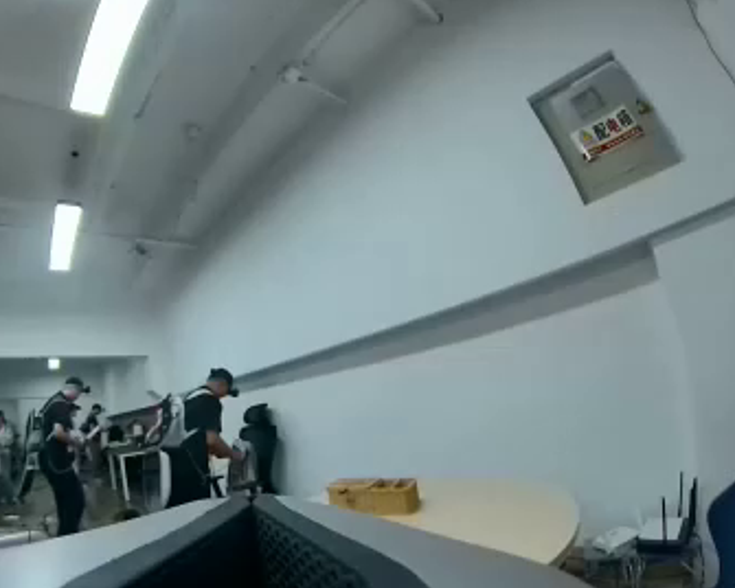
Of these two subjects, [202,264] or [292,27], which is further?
[202,264]

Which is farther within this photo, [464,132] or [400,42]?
[400,42]

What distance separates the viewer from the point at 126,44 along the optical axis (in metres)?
1.037

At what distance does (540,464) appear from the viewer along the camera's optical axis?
140.7 cm

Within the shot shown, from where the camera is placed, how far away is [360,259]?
1928mm

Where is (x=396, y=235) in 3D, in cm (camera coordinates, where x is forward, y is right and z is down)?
(180.8, 15.5, -30.7)

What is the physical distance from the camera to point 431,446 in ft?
5.627

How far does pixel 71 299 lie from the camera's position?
2.882 metres

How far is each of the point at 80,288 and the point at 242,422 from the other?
2.669 meters

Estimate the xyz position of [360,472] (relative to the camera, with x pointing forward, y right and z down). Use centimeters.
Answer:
(193.7, 0.3, 111.5)

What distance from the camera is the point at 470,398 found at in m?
1.639

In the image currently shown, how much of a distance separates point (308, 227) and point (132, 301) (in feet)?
9.413

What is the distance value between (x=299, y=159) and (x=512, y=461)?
223.3 cm

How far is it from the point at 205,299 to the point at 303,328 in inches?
54.27

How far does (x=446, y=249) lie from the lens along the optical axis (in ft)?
5.396

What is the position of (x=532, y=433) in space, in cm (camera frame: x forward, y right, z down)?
(145.4, 77.9, 60.8)

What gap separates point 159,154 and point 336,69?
1.485 metres

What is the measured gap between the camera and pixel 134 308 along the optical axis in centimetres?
344.5

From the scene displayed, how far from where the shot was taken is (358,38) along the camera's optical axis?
5.814 ft

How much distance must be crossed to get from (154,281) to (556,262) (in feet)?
13.364
